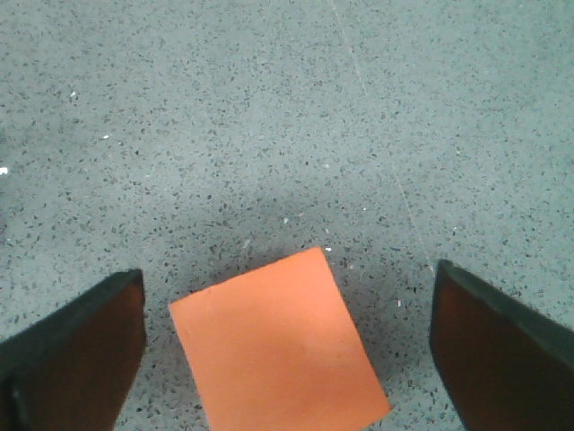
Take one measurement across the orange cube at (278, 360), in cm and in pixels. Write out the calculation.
Real span ≈ 5.8 cm
Opposite edges: (198, 391), (357, 330)
Apparent span = √((357 − 198)² + (391 − 330)²) = 170 px
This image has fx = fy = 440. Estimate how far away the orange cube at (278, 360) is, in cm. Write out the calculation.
Depth = focal length × real span / apparent span = 440 × 5.8 / 170 = 15.0 cm
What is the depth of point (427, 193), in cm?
25.7
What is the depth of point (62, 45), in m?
0.26
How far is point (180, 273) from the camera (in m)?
0.22
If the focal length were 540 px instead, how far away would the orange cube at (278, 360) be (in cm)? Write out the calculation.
Depth = focal length × real span / apparent span = 540 × 5.8 / 170 = 18.4 cm
